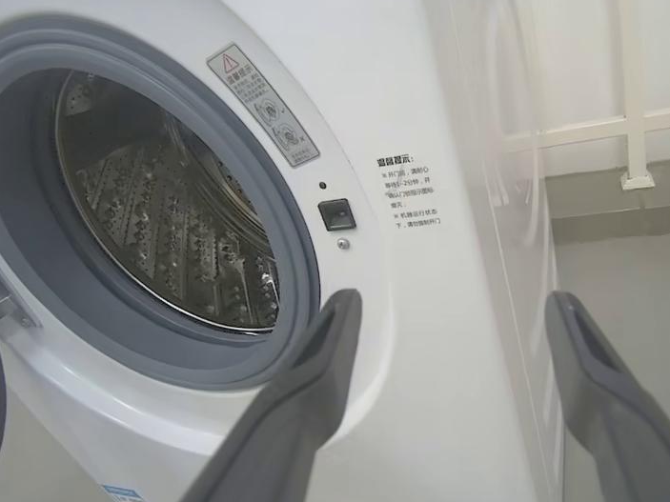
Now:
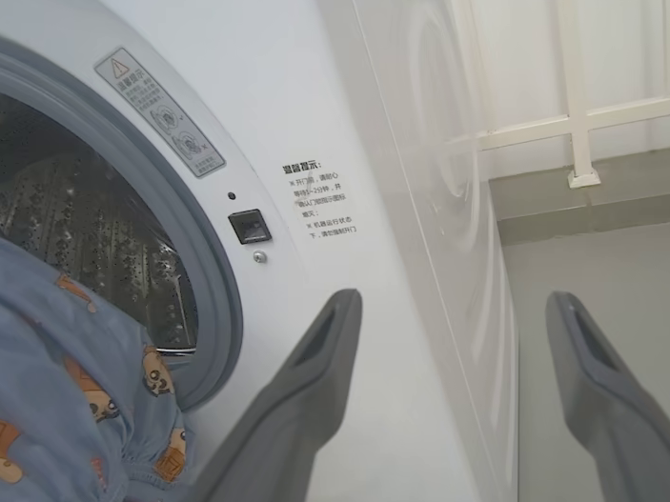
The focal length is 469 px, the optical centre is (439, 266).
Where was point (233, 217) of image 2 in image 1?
[322, 205]
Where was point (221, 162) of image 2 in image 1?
[316, 153]
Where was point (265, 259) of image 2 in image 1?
[348, 246]
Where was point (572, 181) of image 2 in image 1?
[625, 183]
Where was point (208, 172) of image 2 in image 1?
[302, 163]
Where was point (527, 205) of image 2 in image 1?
[578, 205]
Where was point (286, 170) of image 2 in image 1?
[380, 162]
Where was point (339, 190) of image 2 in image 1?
[428, 184]
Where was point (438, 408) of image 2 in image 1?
[502, 397]
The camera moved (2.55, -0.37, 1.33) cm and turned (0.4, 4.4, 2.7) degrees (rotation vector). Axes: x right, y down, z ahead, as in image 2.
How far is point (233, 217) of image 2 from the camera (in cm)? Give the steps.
In image 1: (322, 205)
Lens distortion: small
With the camera's turn undone = (322, 205) rotated by (-0.4, -4.4, -2.7) degrees = (280, 214)
Shift in x = 280 - 233 = 47 px
Pixels from centre = 280 - 439 = -159 px
Depth = (focal length · move right - pixels from centre · move ahead) / shift = (469 · 2.55 - (-159) · 1.33) / 47 = (1195.95 - (-211.47)) / 47 = 1407.42 / 47 = 29.9 cm
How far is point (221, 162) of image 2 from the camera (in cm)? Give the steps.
In image 1: (316, 153)
Lens distortion: small
With the camera's turn undone = (316, 153) rotated by (-0.4, -4.4, -2.7) degrees = (272, 161)
Shift in x = 272 - 221 = 51 px
Pixels from centre = 272 - 439 = -167 px
Depth = (focal length · move right - pixels from centre · move ahead) / shift = (469 · 2.55 - (-167) · 1.33) / 51 = (1195.95 - (-222.11)) / 51 = 1418.06 / 51 = 27.8 cm
